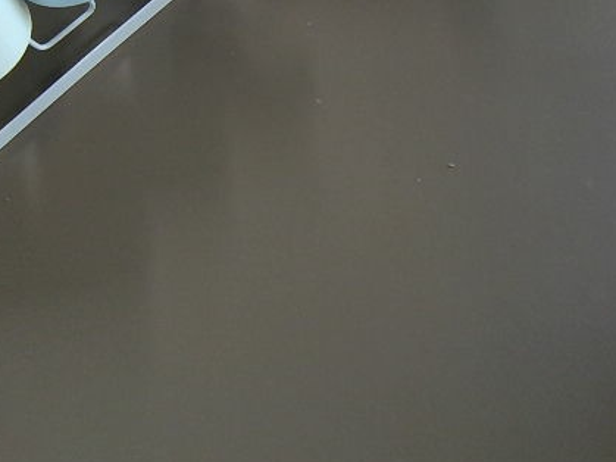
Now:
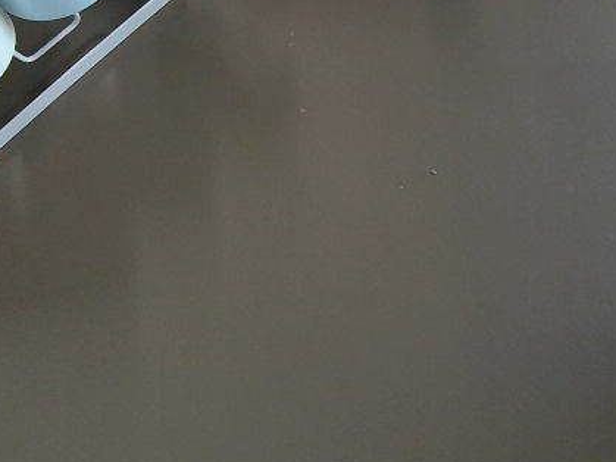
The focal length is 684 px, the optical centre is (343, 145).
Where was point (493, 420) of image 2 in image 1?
[511, 416]
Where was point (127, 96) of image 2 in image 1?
[142, 85]
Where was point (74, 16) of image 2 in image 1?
[89, 4]
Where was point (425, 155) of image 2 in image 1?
[444, 147]
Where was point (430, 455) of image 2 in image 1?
[447, 451]
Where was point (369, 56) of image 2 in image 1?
[388, 47]
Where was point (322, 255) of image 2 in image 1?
[339, 248]
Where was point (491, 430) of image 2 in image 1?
[510, 426]
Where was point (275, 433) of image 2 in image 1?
[291, 427]
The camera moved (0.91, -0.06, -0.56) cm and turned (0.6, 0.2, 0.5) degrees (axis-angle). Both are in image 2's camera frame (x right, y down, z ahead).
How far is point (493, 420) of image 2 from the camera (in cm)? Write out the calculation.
Match in image 1: (511, 416)
Lens distortion: small
Without the rotation = (511, 416) rotated by (-0.6, -0.2, -0.5) degrees = (512, 423)
Shift in x = 512 − 493 = 19 px
Pixels from centre = 512 − 343 = 169 px
Depth = (focal length × move right − pixels from centre × move ahead) ÷ shift = (684 × 0.91 − 169 × (-0.56)) ÷ 19 = (622.44 − (-94.64)) ÷ 19 = 717.08 ÷ 19 = 37.7 cm
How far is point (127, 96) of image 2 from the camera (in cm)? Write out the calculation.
Match in image 1: (142, 85)
Lens distortion: small
Without the rotation = (142, 85) rotated by (-0.6, -0.2, -0.5) degrees = (139, 94)
Shift in x = 139 − 127 = 12 px
Pixels from centre = 139 − 343 = -204 px
Depth = (focal length × move right − pixels from centre × move ahead) ÷ shift = (684 × 0.91 − (-204) × (-0.56)) ÷ 12 = (622.44 − 114.24) ÷ 12 = 508.2 ÷ 12 = 42.4 cm
